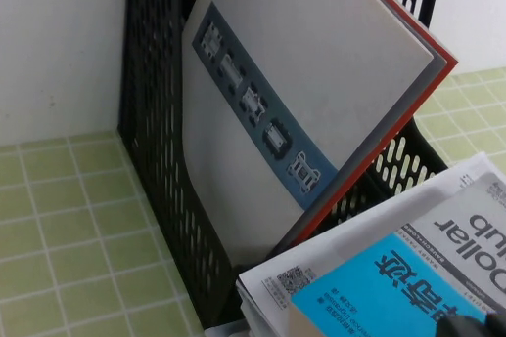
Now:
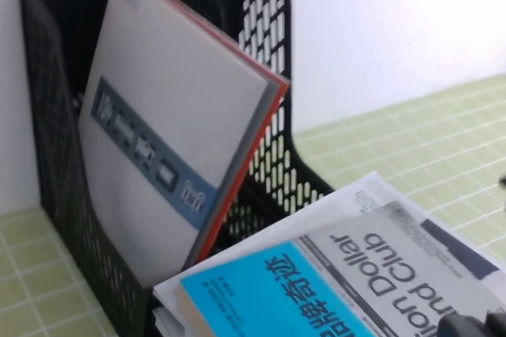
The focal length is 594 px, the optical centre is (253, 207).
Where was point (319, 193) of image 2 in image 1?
[430, 172]
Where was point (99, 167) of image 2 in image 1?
[193, 108]
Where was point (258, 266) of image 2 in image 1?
[370, 269]
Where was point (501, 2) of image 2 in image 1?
out of view
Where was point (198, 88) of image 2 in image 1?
[337, 45]
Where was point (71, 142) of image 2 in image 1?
[171, 79]
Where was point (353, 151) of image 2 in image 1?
[461, 116]
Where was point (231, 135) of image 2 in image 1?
[370, 112]
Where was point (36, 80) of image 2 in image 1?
out of view
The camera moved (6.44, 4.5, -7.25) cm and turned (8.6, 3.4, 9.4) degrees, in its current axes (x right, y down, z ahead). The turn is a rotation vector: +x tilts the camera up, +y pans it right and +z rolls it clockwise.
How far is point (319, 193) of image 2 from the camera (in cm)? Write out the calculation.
Same point in image 1: (430, 172)
Lens distortion: small
Without the rotation = (430, 172) rotated by (-8.6, -3.4, -9.4) degrees = (392, 236)
Shift in x = 392 - 319 = 73 px
Pixels from centre = 392 - 253 = 139 px
Depth = (focal length * move right - pixels from centre * move ahead) / shift = (594 * 6.44 - 139 * (-7.25)) / 73 = (3825.36 - (-1007.75)) / 73 = 4833.11 / 73 = 66.2 cm
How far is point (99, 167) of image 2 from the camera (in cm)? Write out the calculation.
Same point in image 1: (193, 108)
Lens distortion: small
Without the rotation = (193, 108) rotated by (-8.6, -3.4, -9.4) degrees = (150, 211)
Shift in x = 150 - 99 = 51 px
Pixels from centre = 150 - 253 = -103 px
Depth = (focal length * move right - pixels from centre * move ahead) / shift = (594 * 6.44 - (-103) * (-7.25)) / 51 = (3825.36 - 746.75) / 51 = 3078.61 / 51 = 60.4 cm
